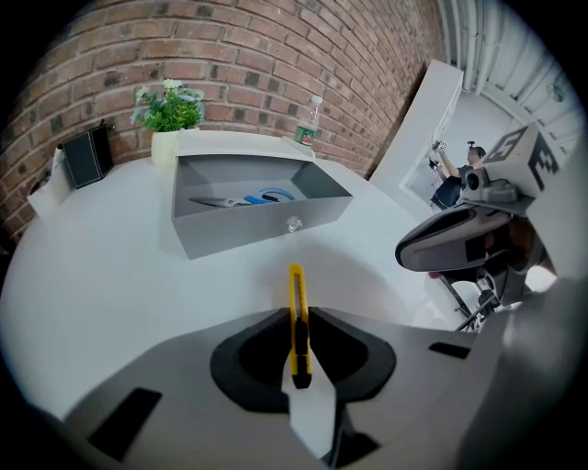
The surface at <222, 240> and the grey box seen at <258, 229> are 39 mm apart.
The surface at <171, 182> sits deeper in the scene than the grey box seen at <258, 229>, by 45 mm.
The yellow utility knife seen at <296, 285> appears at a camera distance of 127 mm.
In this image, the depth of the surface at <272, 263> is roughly 150 mm.
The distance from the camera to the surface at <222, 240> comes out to 126 mm.
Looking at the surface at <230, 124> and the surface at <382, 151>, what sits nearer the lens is the surface at <230, 124>.
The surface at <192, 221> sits 90 mm from the camera.
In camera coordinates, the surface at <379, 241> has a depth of 257 mm.
